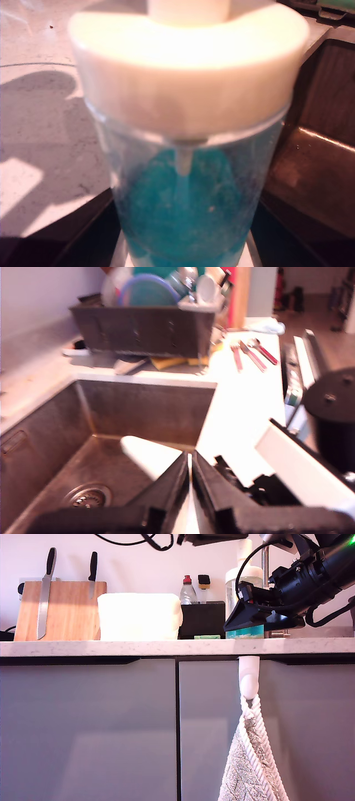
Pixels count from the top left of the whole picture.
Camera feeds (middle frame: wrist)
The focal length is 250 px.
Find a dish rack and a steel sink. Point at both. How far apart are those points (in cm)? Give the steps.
Dish rack: pixel (145, 325), depth ≈ 54.4 cm
Steel sink: pixel (50, 434), depth ≈ 58.8 cm
Difference across the image ≈ 33.0 cm
Depth difference = 58.8 − 54.4 = 4.4 cm
Total distance = √(difference across the image² + depth difference²) = √(33.0² + 4.4²) = 33.3 cm
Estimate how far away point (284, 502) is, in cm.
19.1
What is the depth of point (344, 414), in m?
0.160
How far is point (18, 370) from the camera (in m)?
0.676
